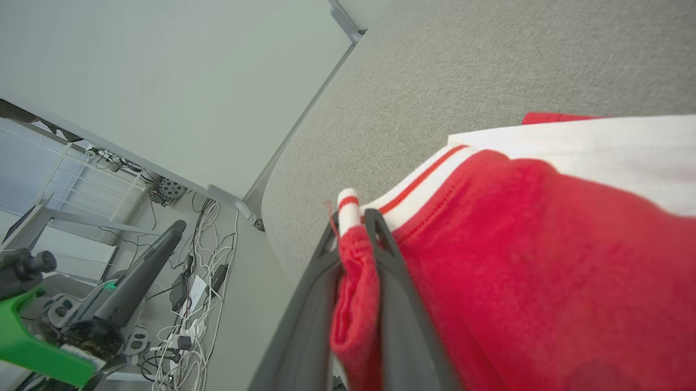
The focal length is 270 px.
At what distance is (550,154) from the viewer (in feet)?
0.45

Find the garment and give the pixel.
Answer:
(516, 244)

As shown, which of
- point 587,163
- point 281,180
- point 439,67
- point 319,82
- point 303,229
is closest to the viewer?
point 587,163

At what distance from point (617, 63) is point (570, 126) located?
63 millimetres

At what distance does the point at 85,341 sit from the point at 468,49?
0.39m

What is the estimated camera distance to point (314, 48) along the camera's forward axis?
3.668 feet

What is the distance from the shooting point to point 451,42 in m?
0.27

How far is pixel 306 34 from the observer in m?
1.08

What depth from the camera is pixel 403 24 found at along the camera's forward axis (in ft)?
1.23

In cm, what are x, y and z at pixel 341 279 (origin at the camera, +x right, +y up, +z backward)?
(-0.2, -2.4, -7.4)

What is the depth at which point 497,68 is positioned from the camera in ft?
0.70

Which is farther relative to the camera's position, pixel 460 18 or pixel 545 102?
pixel 460 18

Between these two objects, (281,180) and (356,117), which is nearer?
(356,117)

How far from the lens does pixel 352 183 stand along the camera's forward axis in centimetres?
28.1

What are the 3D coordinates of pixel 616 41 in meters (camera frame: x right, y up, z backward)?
(0.169, 0.096, -0.159)

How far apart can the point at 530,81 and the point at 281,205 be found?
32.6 cm

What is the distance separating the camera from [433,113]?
0.24 meters
